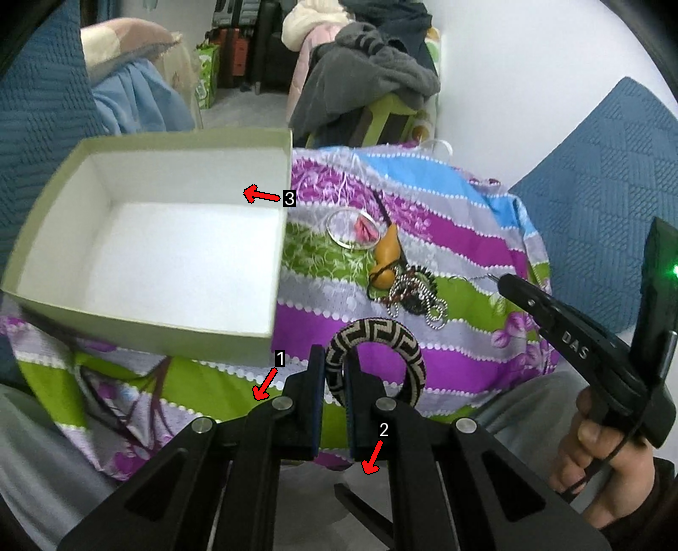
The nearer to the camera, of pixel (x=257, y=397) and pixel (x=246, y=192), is pixel (x=257, y=397).
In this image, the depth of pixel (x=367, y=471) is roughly 52.8 centimetres.
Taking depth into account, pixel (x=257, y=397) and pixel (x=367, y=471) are 52.1 centimetres apart.
